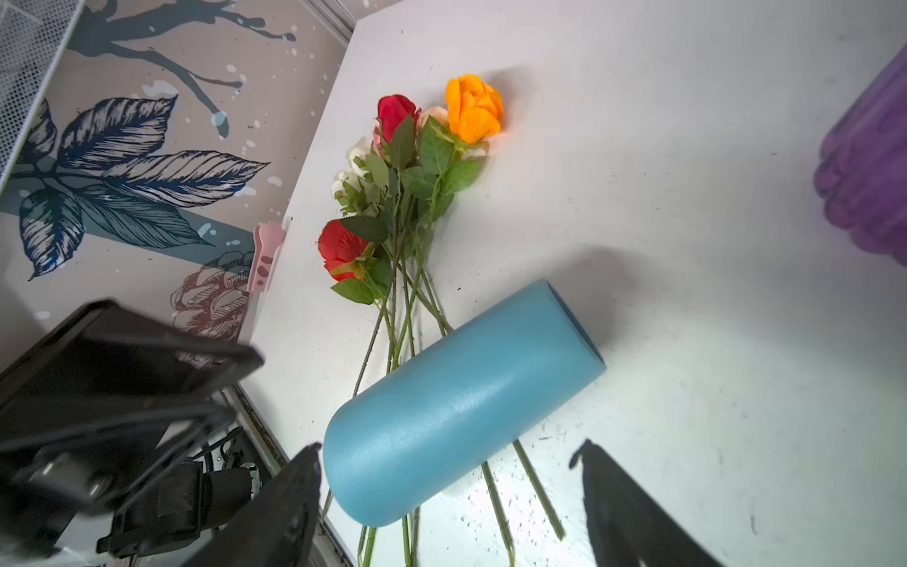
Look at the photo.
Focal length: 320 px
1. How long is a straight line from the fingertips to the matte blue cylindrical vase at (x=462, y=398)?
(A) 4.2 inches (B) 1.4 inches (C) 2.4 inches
A
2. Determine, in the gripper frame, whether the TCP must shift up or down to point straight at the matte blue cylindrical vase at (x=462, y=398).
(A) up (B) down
B
